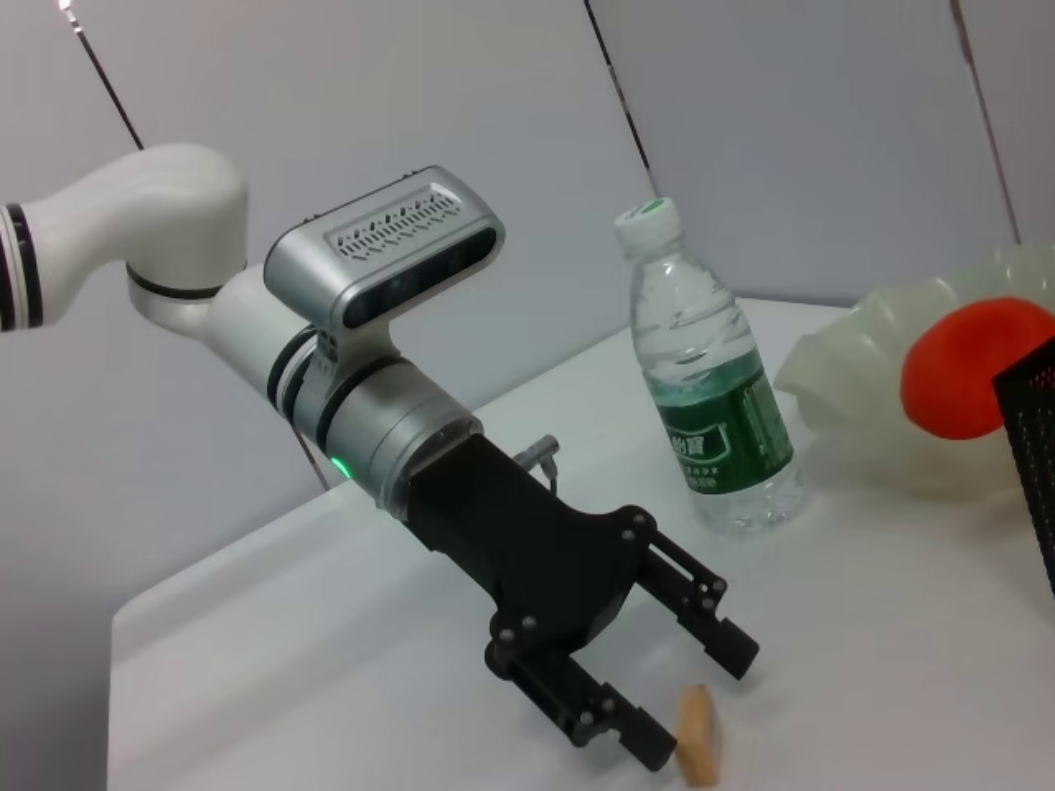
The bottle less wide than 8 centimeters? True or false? True
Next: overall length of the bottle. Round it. About 18 centimeters.
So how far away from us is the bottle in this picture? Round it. The depth is 49 centimeters.
